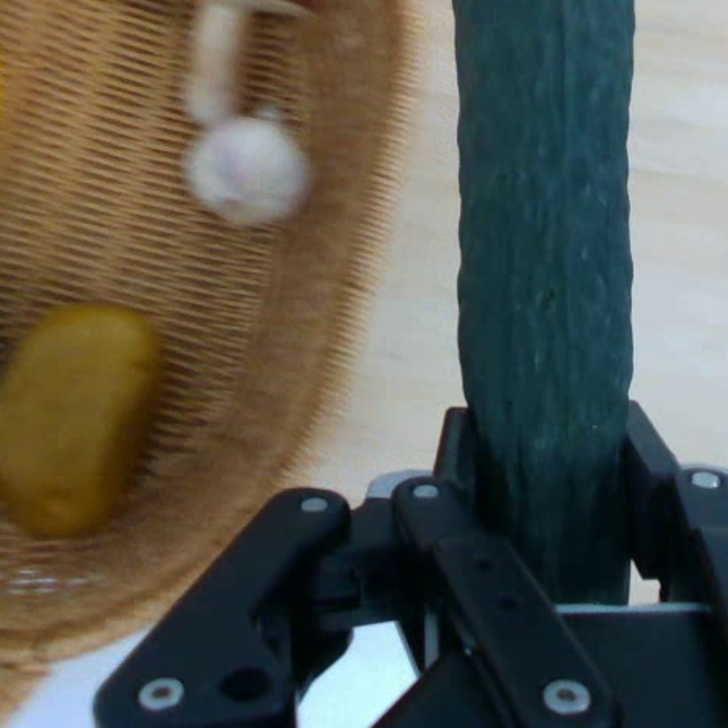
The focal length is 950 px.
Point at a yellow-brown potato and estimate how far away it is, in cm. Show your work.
Pixel: (76, 396)
Edges: (19, 523), (120, 308)
Size in pixels = sqrt((120 - 19)**2 + (523 - 308)**2) = 238 px
Real size ~ 9.2 cm
Distance from the camera = focal length * real size / size in pixels = 950 * 9.2 / 238 = 36.7 cm
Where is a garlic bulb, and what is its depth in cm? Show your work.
Pixel: (248, 169)
Edges: (214, 128), (282, 218)
Size in pixels = sqrt((282 - 214)**2 + (218 - 128)**2) = 113 px
Real size ~ 4.9 cm
Distance from the camera = focal length * real size / size in pixels = 950 * 4.9 / 113 = 41.2 cm
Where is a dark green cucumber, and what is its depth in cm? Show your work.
Pixel: (546, 38)
Edges: (459, 287), (631, 287)
Size in pixels = 631 - 459 = 172 px
Real size ~ 3.1 cm
Distance from the camera = focal length * real size / size in pixels = 950 * 3.1 / 172 = 17.1 cm
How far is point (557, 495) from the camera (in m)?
0.17
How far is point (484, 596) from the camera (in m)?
0.11
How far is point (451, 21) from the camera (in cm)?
46.5
